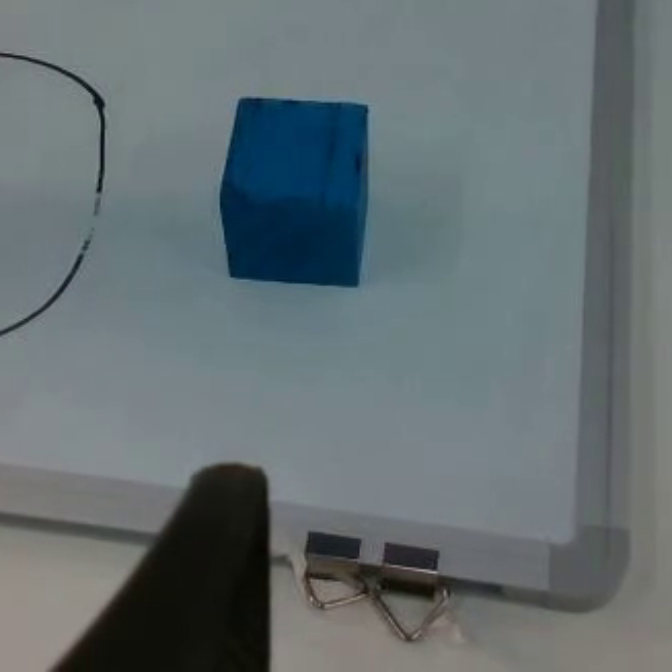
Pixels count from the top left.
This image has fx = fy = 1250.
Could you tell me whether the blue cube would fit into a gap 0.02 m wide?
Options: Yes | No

No

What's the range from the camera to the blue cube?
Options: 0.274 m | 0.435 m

0.435 m

